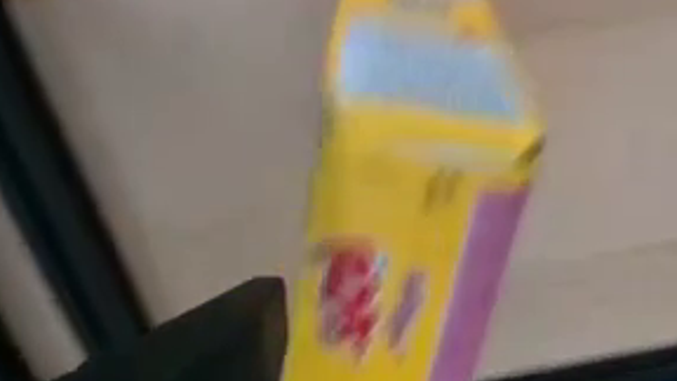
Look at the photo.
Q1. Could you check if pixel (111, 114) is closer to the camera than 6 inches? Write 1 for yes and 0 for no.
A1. 0

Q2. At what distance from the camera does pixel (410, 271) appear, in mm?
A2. I'd say 147 millimetres.

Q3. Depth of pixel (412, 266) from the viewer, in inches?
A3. That's 5.8 inches.

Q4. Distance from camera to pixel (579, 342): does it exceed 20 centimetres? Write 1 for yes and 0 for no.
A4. 1

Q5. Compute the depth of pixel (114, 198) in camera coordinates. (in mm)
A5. It's roughly 299 millimetres from the lens.

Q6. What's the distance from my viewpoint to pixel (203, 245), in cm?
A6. About 30.6 centimetres from the camera.

